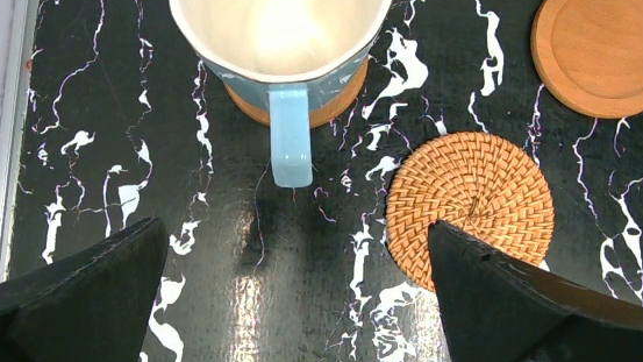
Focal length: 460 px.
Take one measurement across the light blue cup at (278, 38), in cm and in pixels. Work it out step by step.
Actual size ≈ 6.7 cm
Endpoints: (186, 38), (374, 38)
Size in the image = 374 - 186 = 188 px
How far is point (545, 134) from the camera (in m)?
0.271
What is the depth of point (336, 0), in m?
0.233
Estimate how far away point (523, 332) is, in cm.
8.4
